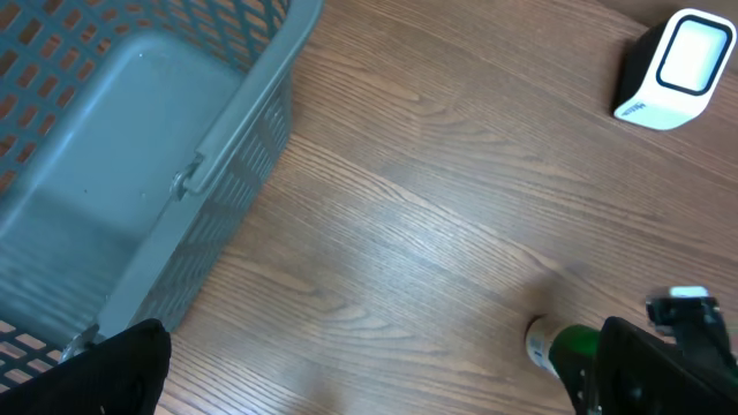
Prompt: distance from camera to the surface at <661, 143>?
Response: 20.5in.

Prompt: Using depth, how far is the surface at <537, 221> from the surface at <520, 151>?
Response: 3.8in.

Prompt: Give me the range from the camera to the surface at <344, 165>.
Response: 18.9in.

Prompt: The surface at <136, 23> is how far from the camera?
Response: 17.8in.

